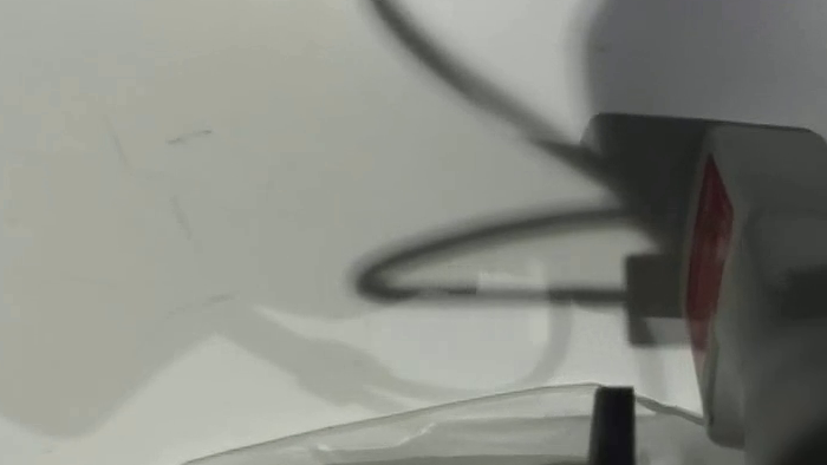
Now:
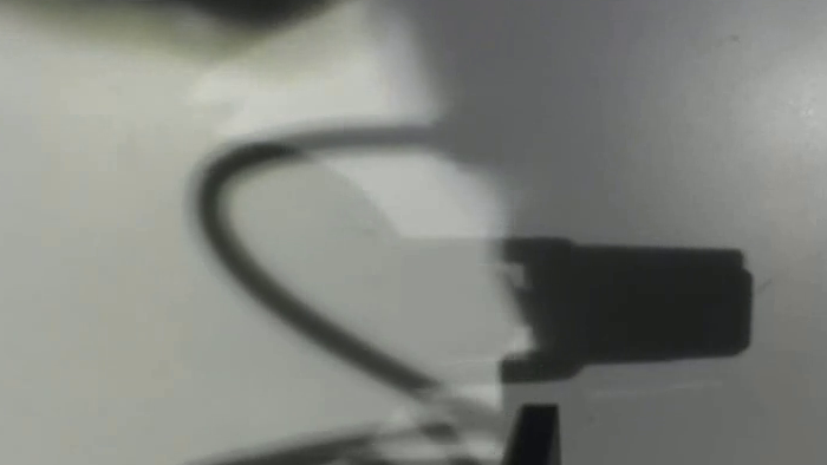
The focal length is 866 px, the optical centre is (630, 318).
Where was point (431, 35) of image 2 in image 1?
out of view
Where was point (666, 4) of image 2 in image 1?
out of view
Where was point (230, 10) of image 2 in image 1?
out of view
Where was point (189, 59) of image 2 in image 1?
out of view
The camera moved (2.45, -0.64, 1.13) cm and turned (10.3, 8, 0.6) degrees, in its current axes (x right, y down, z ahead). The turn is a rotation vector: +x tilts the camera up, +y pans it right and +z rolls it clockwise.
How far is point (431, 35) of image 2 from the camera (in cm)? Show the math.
Same point in image 1: out of view, so can't triangulate
Estimated depth ≈ 19.5 cm
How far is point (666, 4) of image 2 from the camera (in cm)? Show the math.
Same point in image 1: out of view, so can't triangulate
Estimated depth ≈ 20.1 cm
